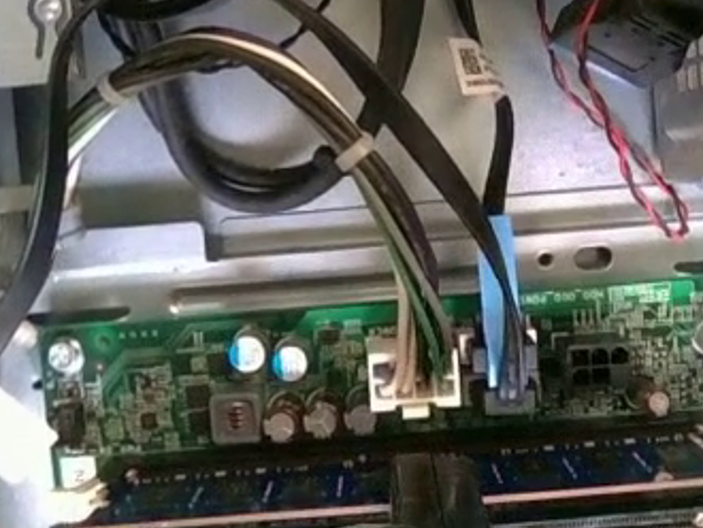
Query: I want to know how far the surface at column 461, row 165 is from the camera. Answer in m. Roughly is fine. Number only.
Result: 0.20
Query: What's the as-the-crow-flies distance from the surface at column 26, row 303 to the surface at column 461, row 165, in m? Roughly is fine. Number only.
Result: 0.10
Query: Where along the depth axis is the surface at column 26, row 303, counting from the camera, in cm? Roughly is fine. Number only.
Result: 16
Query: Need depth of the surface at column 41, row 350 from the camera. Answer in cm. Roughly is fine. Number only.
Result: 20
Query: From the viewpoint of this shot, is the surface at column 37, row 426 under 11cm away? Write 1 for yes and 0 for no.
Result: 0
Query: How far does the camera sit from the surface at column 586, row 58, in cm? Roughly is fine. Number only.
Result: 16
